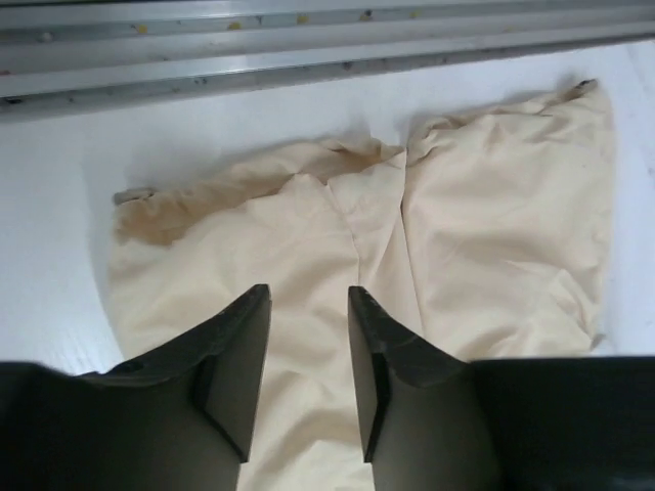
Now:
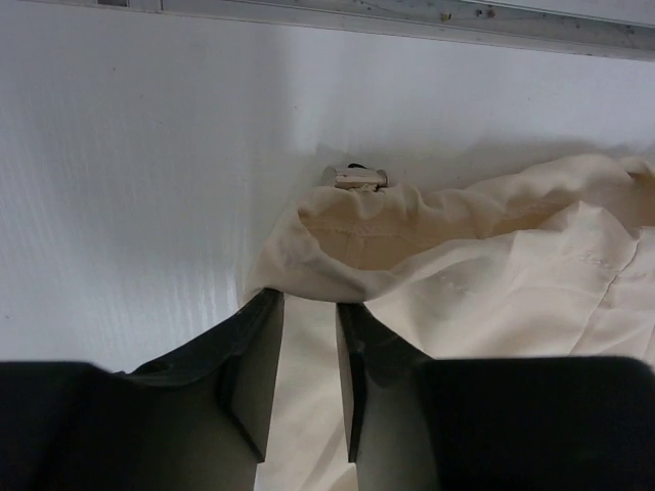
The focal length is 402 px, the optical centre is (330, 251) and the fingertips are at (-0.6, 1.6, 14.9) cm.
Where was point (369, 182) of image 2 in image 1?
[143, 193]
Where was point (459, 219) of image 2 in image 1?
[211, 199]
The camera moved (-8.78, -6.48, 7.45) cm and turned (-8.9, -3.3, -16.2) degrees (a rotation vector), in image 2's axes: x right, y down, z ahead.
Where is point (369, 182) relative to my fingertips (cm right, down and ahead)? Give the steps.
Same point in image 1: (143, 193)
Lens distortion: small
Without the rotation = (143, 193) rotated by (8.9, 3.3, 16.2) degrees = (195, 82)
Parallax in x = 195 - 369 = -174 px
Pixels from centre = 195 - 330 = -135 px
Depth = (focal length · move right - pixels from centre · move ahead) / parallax = (402 · (-8.78) - (-135) · 7.45) / (-174) = (-3529.56 - (-1005.75)) / (-174) = -2523.81 / (-174) = 14.5 cm
Right of the camera = (x - centre x) · depth / focal length = (369 - 330) · 14.5 / 402 = 1.4 cm
Down from the camera = (y - centre y) · depth / focal length = (182 - 251) · 14.5 / 402 = -2.5 cm
From the fingertips = (right, down, depth) - fingertips = (1.4, -2.5, 14.5) - (-0.6, 1.6, 14.9) = (2.0, -4.1, -0.4) cm
Between the fingers? no
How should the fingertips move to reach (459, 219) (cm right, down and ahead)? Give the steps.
Same point in image 1: (211, 199)
Lens distortion: small
Without the rotation = (211, 199) rotated by (8.9, 3.3, 16.2) degrees = (260, 107)
Parallax in x = 260 - 459 = -199 px
Pixels from centre = 260 - 330 = -70 px
Depth = (focal length · move right - pixels from centre · move ahead) / parallax = (402 · (-8.78) - (-70) · 7.45) / (-199) = (-3529.56 - (-521.5)) / (-199) = -3008.06 / (-199) = 15.1 cm
Right of the camera = (x - centre x) · depth / focal length = (459 - 330) · 15.1 / 402 = 4.8 cm
Down from the camera = (y - centre y) · depth / focal length = (219 - 251) · 15.1 / 402 = -1.2 cm
From the fingertips = (right, down, depth) - fingertips = (4.8, -1.2, 15.1) - (-0.6, 1.6, 14.9) = (5.4, -2.8, 0.2) cm
Between the fingers? no
